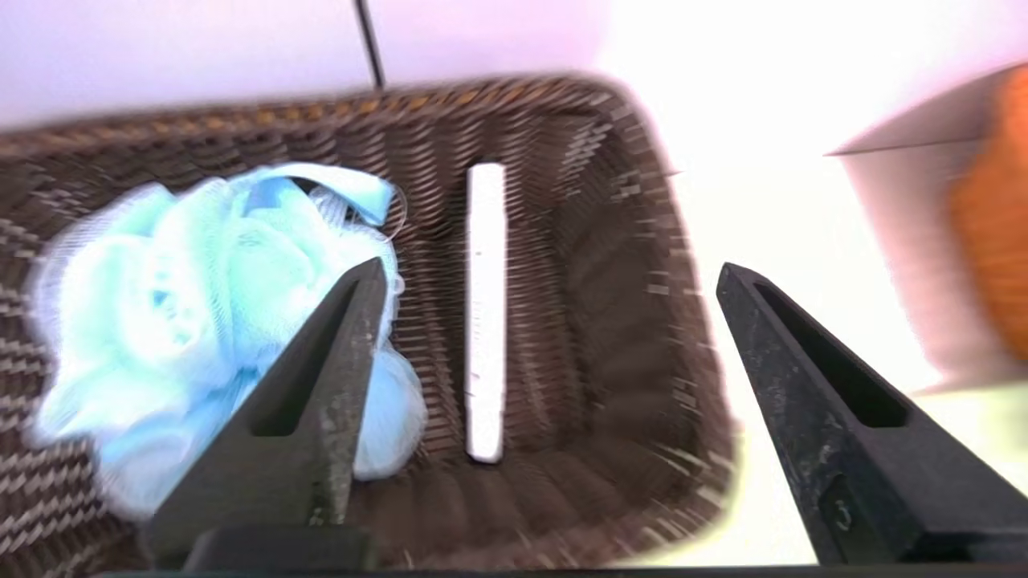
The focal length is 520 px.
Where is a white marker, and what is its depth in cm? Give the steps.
Location: (487, 213)
Endpoints: (485, 461), (486, 163)
Size in the image = √((486 - 485)² + (461 - 163)²) = 298 px
Real size ≈ 14.9 cm
Depth = focal length · real size / size in the image = 520 · 14.9 / 298 = 26.0 cm
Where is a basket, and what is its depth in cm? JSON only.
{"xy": [601, 488], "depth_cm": 21.9}
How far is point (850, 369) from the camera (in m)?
0.09
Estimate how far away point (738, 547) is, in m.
0.28
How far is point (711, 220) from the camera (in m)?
0.34
